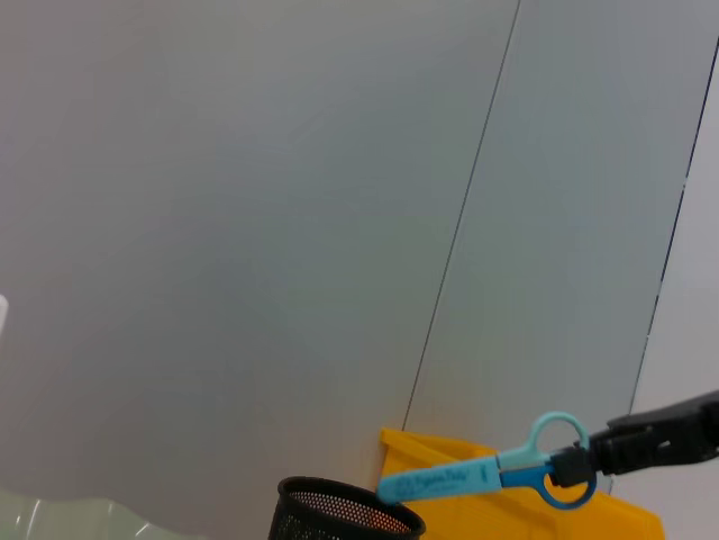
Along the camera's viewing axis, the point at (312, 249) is 518 millimeters out.
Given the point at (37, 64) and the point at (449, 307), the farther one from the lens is the point at (449, 307).
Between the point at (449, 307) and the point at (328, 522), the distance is 325 millimeters.
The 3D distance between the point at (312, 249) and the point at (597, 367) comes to 454 millimeters.
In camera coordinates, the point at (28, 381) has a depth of 399 millimeters.
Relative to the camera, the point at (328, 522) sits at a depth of 334 millimeters.
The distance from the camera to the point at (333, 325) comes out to 540 millimeters.
